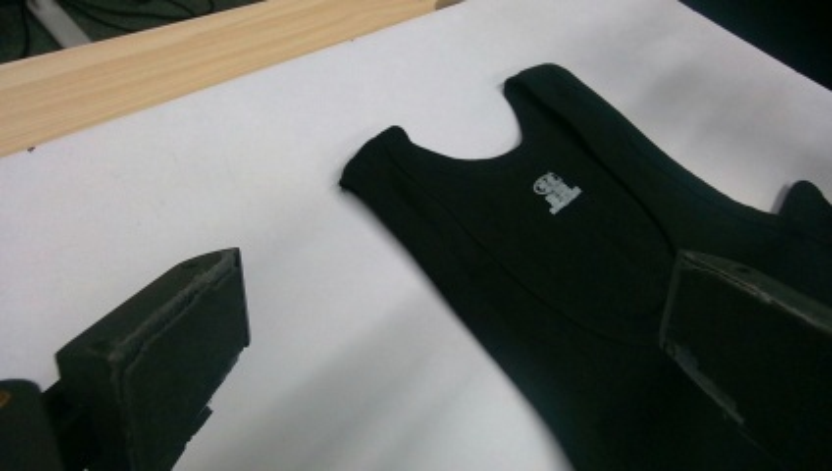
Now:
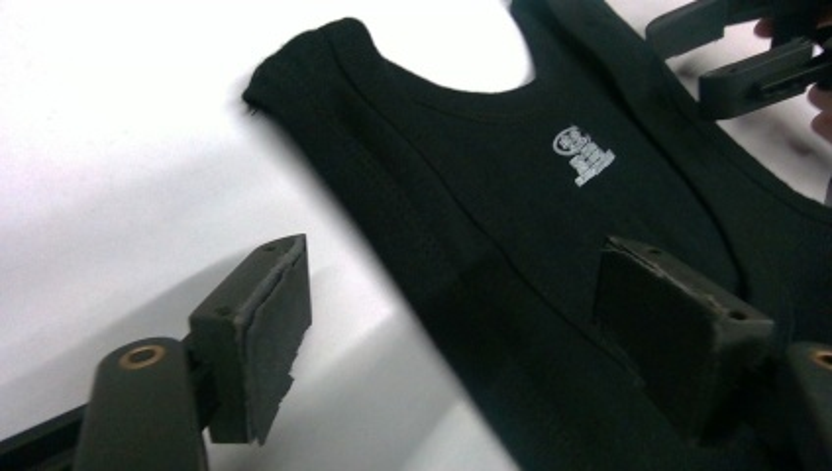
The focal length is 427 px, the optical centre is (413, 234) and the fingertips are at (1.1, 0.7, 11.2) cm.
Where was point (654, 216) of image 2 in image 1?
[610, 230]
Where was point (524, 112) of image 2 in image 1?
[513, 168]
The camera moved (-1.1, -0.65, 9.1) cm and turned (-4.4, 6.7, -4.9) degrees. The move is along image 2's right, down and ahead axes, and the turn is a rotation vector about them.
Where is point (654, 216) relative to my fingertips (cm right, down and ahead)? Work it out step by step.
In image 1: (610, 230)
Lens distortion: small
With the camera's turn undone = (610, 230) rotated by (4.4, -6.7, 4.9) degrees = (554, 212)
Shift in x = 554 - 654 = -100 px
Pixels from centre = 554 - 413 = 141 px
Depth = (focal length × move right - pixels from centre × move ahead) / shift = (427 × (-1.1) - 141 × 9.1) / (-100) = (-469.7 - 1283.1) / (-100) = -1752.8 / (-100) = 17.5 cm
Right of the camera = (x - centre x) × depth / focal length = (654 - 413) × 17.5 / 427 = 9.9 cm
Down from the camera = (y - centre y) × depth / focal length = (216 - 234) × 17.5 / 427 = -0.7 cm
Offset = (right, down, depth) - fingertips = (9.9, -0.7, 17.5) - (1.1, 0.7, 11.2) = (8.8, -1.4, 6.3) cm
If I closed now, would that point be between the fingertips? no
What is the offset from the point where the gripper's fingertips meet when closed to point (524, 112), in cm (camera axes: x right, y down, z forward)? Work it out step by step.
In image 1: (513, 168)
Lens distortion: small
With the camera's turn undone = (513, 168) rotated by (4.4, -6.7, 4.9) degrees = (469, 142)
Shift in x = 469 - 524 = -55 px
Pixels from centre = 469 - 413 = 56 px
Depth = (focal length × move right - pixels from centre × move ahead) / shift = (427 × (-1.1) - 56 × 9.1) / (-55) = (-469.7 - 509.6) / (-55) = -979.3 / (-55) = 17.8 cm
Right of the camera = (x - centre x) × depth / focal length = (524 - 413) × 17.8 / 427 = 4.6 cm
Down from the camera = (y - centre y) × depth / focal length = (112 - 234) × 17.8 / 427 = -5.1 cm
Offset = (right, down, depth) - fingertips = (4.6, -5.1, 17.8) - (1.1, 0.7, 11.2) = (3.5, -5.8, 6.6) cm
If I closed now, would that point be between the fingertips? no
